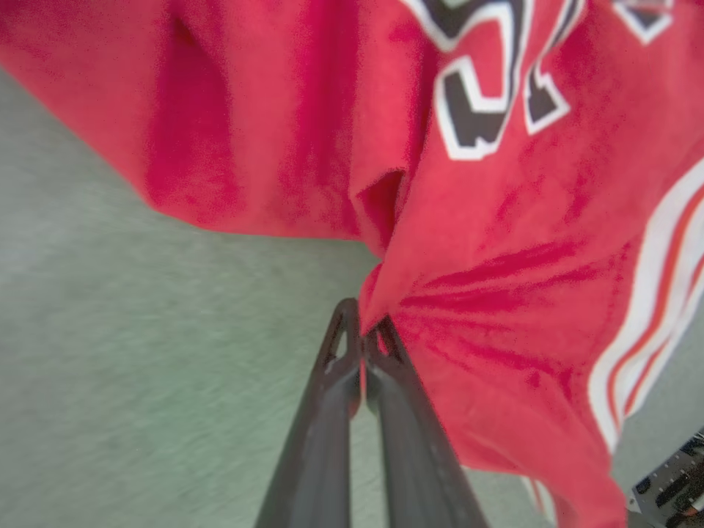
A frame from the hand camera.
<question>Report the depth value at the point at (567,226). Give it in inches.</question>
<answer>Depth: 5 inches.</answer>
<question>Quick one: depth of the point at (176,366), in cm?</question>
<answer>That's 11 centimeters.</answer>
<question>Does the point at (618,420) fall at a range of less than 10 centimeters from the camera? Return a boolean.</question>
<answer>false</answer>
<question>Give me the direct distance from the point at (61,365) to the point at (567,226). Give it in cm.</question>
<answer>17 centimeters or so.</answer>
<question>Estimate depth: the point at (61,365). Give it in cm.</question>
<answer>Looks like 11 centimeters.</answer>
